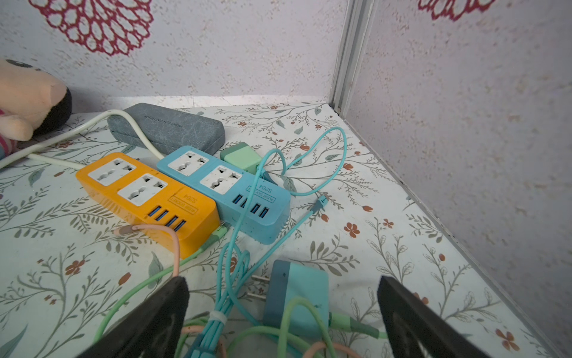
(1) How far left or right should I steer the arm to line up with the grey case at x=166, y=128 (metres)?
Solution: Left 0.173 metres.
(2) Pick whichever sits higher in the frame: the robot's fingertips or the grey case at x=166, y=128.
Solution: The grey case at x=166, y=128.
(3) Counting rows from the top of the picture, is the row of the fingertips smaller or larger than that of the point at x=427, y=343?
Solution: Smaller.
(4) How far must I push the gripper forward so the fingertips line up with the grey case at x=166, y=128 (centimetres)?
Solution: Approx. 22.5 centimetres.
